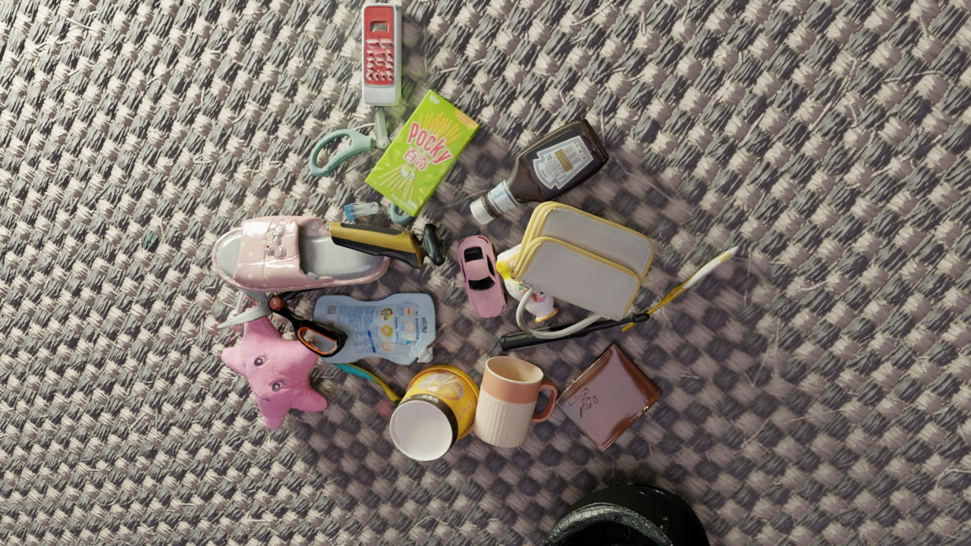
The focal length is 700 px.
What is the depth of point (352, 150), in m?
0.984
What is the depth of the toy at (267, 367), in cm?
107.7
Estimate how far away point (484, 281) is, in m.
0.972
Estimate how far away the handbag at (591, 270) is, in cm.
90.8
